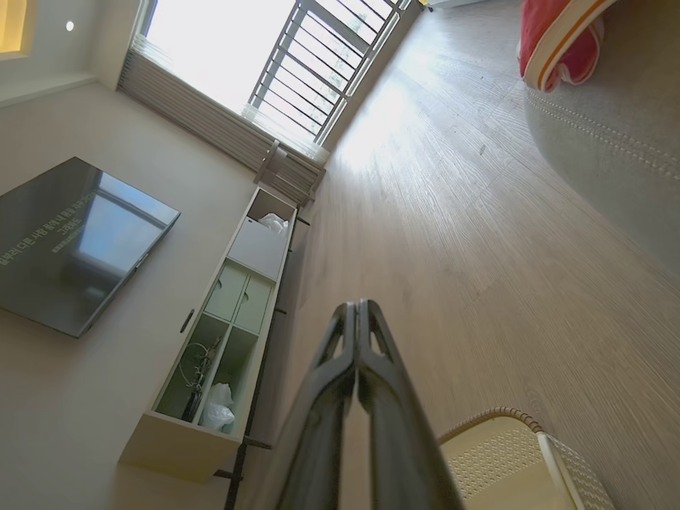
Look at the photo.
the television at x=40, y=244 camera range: 158.8 centimetres
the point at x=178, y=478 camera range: 130.9 centimetres
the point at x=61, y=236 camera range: 167.5 centimetres
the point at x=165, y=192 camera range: 240.2 centimetres
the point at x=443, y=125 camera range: 132.7 centimetres
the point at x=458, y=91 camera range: 134.8 centimetres
